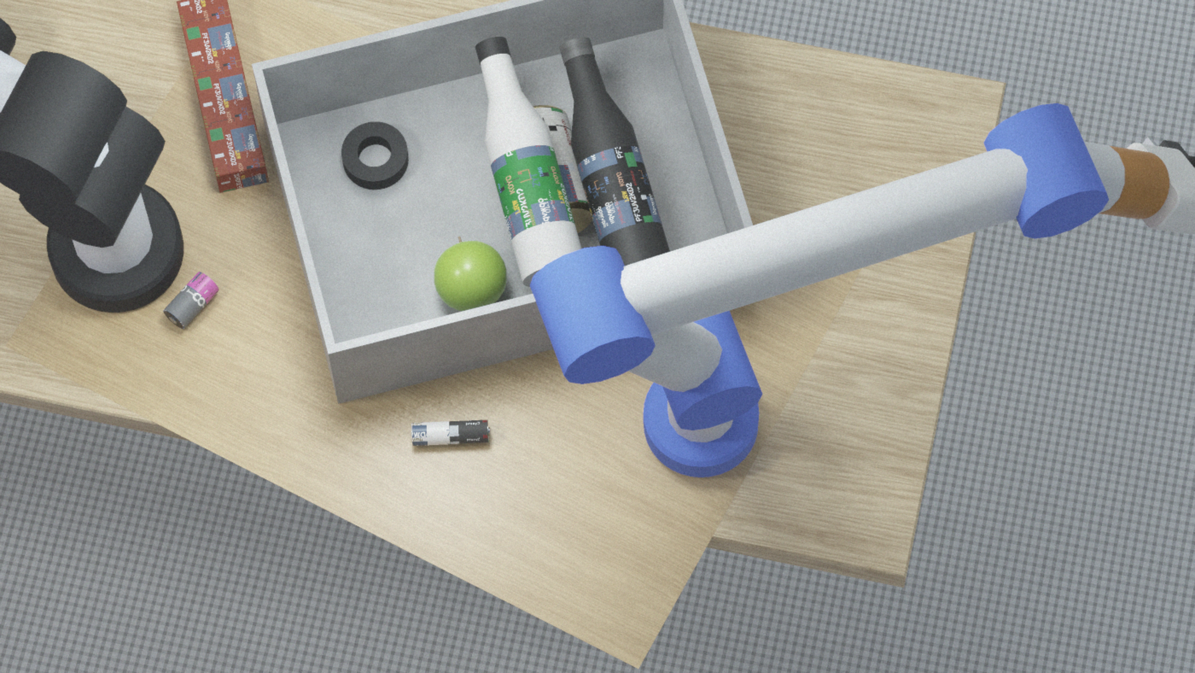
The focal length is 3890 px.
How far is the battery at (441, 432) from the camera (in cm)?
354.1
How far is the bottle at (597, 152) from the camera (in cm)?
353.1
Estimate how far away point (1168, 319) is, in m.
4.370
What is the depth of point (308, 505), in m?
4.296
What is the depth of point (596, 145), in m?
3.561
